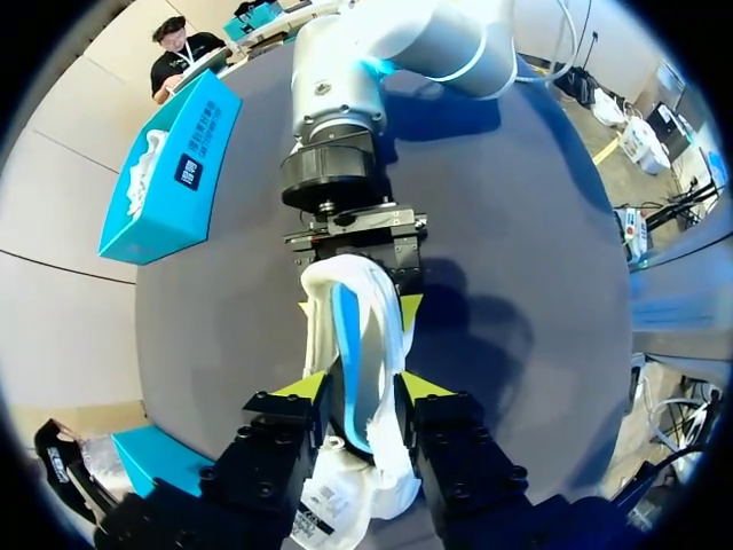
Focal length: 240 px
Question: The blue insole at (x=349, y=337) and the point at (x=391, y=295): how much farther off is the second one?
Answer: 3.8 centimeters

Question: How far apart are the point at (x=425, y=358) and the blue insole at (x=349, y=337) in real space, point to point?
Answer: 13.3 centimeters

Question: Could you check if the point at (x=530, y=207) is closer to the camera than 40 centimeters? Answer yes or no.
Answer: Yes

Question: Which object lies further away from the lens, the point at (x=178, y=205) or the point at (x=425, y=358)?
Answer: The point at (x=178, y=205)

Question: Along the viewing direction, how far away is the point at (x=189, y=142)?
Answer: 28.4 centimeters

Question: In this image, is the point at (x=199, y=183) over 50 centimeters away from the camera? Answer yes or no.
Answer: No

